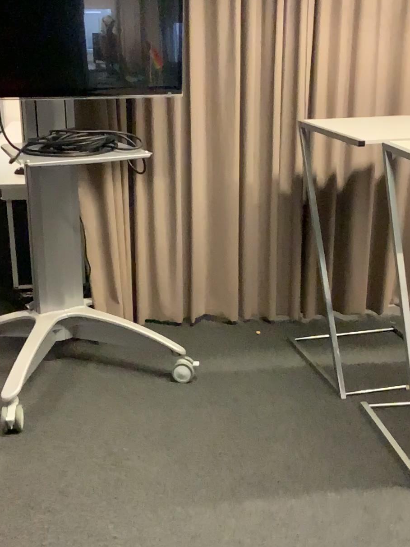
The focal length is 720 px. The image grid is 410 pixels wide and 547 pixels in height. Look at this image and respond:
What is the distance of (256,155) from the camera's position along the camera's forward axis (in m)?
3.58

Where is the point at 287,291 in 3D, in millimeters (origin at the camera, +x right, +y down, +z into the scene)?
(439, 94, 3850)

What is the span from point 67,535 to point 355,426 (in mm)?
1196

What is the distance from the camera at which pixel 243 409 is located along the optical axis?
2.98 meters

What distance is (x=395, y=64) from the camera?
3.47 meters

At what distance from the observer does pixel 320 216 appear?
3.65m

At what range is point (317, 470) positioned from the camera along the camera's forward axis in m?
2.57

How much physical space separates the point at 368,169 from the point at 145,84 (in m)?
1.26

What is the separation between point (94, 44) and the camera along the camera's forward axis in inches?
113

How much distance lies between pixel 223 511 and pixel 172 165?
176 cm

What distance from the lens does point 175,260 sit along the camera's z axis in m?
3.69

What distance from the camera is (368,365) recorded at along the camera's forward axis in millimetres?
3325

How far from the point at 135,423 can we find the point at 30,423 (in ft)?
1.34

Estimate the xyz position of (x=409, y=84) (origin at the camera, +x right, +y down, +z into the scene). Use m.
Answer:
(1.01, -0.93, 3.52)

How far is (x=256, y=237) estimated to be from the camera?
372cm

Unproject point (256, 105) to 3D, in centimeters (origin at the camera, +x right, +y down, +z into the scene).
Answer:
(25, -82, 350)

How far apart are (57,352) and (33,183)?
32.0 inches
